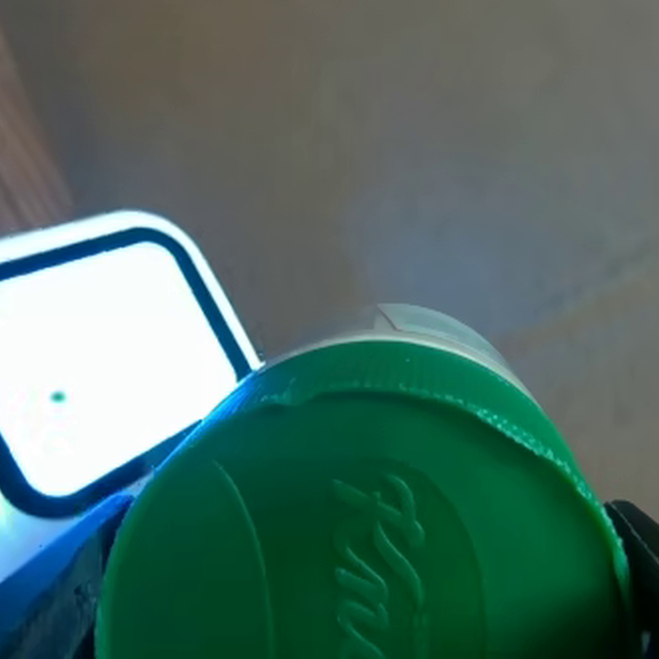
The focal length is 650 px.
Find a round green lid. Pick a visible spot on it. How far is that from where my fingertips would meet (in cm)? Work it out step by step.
Where the fingertips would meet: at (386, 534), depth: about 9.5 cm
Round green lid: at (368, 520), depth: about 7.1 cm
Forward = object depth - fingertip depth = 7.1 - 9.5 = -2.4 cm
Right of the fingertips: about -0.2 cm
Down from the fingertips: about -1.0 cm
Distance = sqrt(forward^2 + right^2 + down^2) = sqrt((-2.4)^2 + (-0.2)^2 + (-1.0)^2) = 2.6 cm
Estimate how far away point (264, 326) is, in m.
0.29
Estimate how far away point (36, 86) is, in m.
0.33
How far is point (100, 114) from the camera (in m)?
0.33
